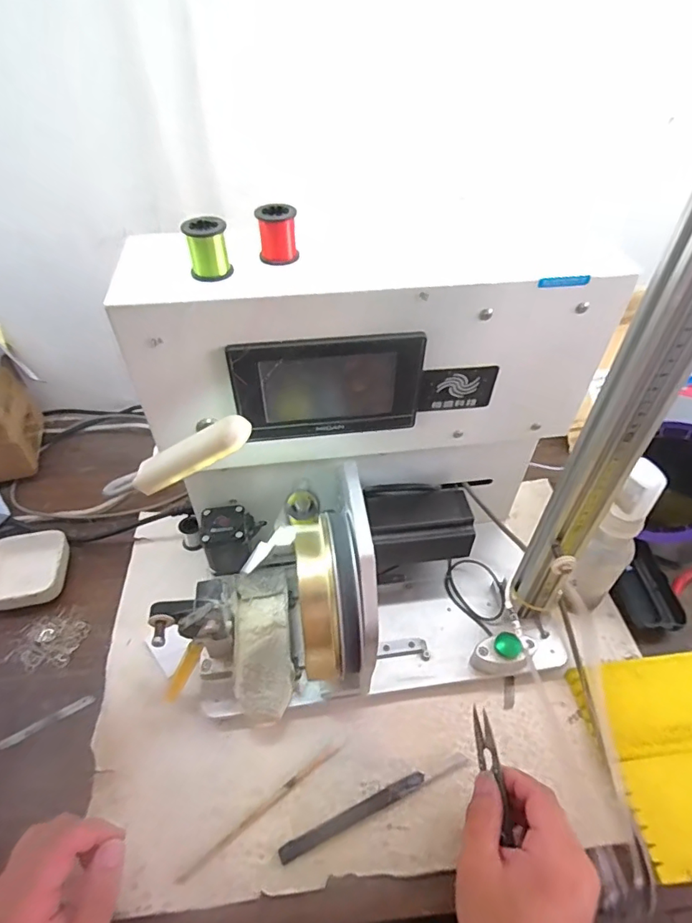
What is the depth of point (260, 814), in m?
0.41
